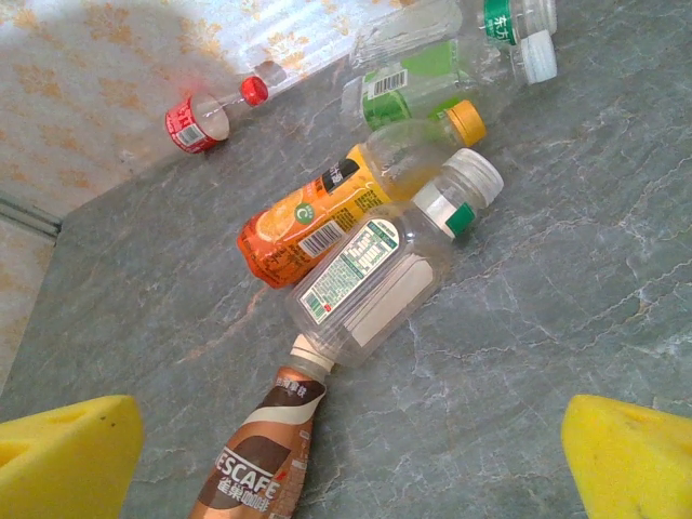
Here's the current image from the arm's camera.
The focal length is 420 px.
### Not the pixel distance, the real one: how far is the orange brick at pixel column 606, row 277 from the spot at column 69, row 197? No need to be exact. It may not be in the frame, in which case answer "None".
None

### Find an orange bottle. Give the pixel, then the depth in cm. It may not be in the frame, in which case answer "None".
column 314, row 216, 31 cm

### Point to a red cola bottle. It may not be in the frame, in which case answer "None".
column 200, row 119

### Need depth of the brown coffee bottle from the camera. No need to be exact. It may not be in the frame, in which case answer "None".
Approximately 26 cm

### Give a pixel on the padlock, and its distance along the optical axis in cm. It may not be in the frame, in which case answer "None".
None

